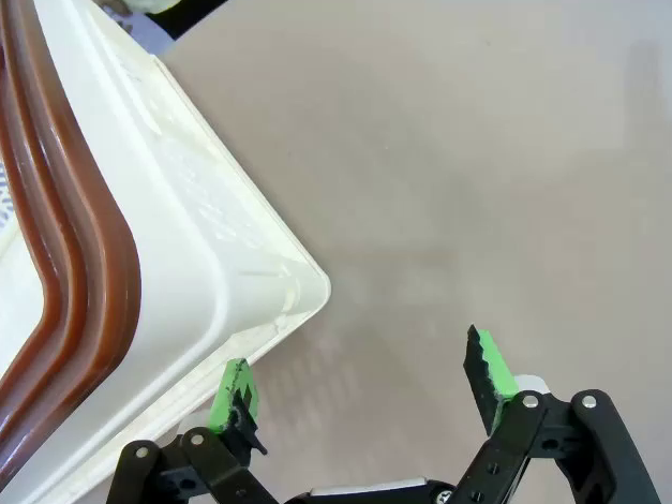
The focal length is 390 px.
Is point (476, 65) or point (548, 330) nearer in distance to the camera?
point (548, 330)

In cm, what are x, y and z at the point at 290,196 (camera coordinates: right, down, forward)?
(-3.0, -3.7, 25.8)

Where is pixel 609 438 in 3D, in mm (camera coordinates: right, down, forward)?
(68, 46, 71)

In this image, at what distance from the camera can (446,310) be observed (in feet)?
0.777

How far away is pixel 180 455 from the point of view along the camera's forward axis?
9.1cm

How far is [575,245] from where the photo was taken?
227 mm

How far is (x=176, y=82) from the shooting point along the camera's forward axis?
0.925ft

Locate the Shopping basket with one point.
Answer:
(190,209)

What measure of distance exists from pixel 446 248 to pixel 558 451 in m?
0.165

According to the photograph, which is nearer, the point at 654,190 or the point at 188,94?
the point at 654,190

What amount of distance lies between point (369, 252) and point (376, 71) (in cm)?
13.1

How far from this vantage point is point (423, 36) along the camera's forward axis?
0.836ft

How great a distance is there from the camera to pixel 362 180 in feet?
0.828

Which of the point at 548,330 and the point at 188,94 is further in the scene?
the point at 188,94

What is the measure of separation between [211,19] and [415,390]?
0.336 meters

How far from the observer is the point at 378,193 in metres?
0.250

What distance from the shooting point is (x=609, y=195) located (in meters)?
0.225

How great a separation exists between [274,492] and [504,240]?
23.8cm
